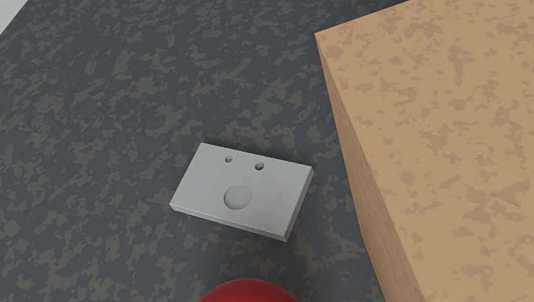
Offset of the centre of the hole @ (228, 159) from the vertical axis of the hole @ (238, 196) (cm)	3.0 cm
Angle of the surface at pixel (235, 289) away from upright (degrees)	51°
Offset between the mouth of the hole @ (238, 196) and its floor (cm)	0.3 cm
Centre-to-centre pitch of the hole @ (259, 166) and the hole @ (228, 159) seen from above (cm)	2.3 cm
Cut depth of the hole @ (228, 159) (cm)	0.3 cm
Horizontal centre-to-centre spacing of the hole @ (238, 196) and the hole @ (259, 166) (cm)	2.5 cm
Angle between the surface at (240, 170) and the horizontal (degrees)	0°
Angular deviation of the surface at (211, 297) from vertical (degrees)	48°
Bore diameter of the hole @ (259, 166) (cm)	0.6 cm
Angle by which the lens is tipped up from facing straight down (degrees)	36°
